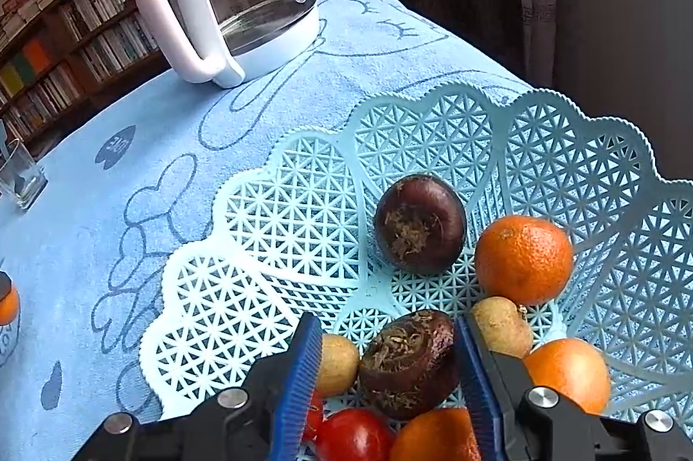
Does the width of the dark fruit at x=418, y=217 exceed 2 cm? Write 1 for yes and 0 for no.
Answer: 1
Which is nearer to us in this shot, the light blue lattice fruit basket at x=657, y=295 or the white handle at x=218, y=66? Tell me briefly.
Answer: That would be the light blue lattice fruit basket.
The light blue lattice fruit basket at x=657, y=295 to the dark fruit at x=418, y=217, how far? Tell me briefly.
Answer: Approximately 10.1 cm.
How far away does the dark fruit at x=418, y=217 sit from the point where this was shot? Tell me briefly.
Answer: 16.1 cm from the camera.
